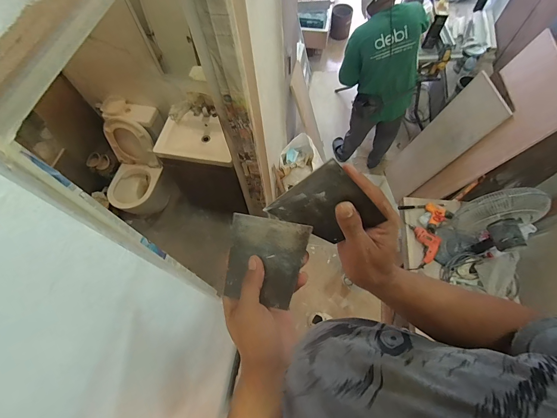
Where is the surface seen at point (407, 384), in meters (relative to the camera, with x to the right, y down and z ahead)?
(0.127, 0.172, 0.277)

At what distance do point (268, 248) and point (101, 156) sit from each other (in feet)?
7.746

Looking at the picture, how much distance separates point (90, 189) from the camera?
222.3cm

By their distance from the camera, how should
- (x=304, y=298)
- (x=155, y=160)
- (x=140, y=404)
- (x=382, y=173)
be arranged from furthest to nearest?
(x=382, y=173)
(x=155, y=160)
(x=304, y=298)
(x=140, y=404)

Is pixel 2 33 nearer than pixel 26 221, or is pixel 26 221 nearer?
pixel 2 33

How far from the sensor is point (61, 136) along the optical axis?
1.955m

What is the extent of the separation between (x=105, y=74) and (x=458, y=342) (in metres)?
2.294

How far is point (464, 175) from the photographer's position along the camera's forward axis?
2032 millimetres

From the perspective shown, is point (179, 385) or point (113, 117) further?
point (113, 117)

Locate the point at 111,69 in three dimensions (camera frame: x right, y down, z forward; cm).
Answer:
(-108.0, -90.6, 182.9)

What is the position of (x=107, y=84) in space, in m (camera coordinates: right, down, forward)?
(-1.164, -0.848, 1.923)

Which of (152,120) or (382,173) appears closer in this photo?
(152,120)

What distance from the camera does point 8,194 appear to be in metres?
0.276

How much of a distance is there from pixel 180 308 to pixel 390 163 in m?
2.228

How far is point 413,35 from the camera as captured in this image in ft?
5.127

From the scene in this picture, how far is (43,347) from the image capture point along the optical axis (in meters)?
0.371

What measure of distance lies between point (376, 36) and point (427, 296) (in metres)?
1.637

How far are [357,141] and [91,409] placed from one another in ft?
7.467

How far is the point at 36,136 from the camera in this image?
7.079ft

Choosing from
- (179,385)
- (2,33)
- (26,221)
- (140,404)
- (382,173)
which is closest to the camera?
(2,33)

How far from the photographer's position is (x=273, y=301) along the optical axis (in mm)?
329

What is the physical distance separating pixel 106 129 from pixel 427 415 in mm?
2398

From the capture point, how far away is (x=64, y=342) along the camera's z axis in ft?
1.295
